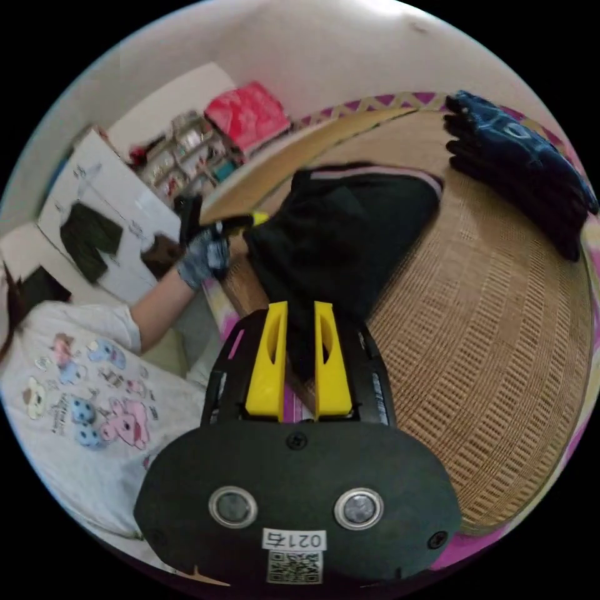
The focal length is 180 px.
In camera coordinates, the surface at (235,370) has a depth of 2.9 inches.
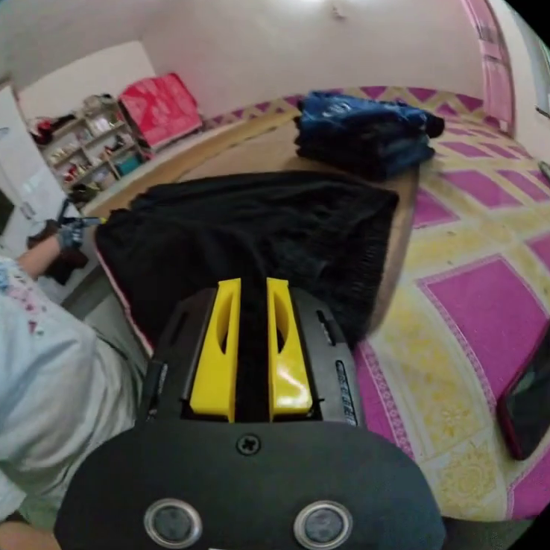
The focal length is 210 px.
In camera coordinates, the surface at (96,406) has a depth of 9.5 inches.
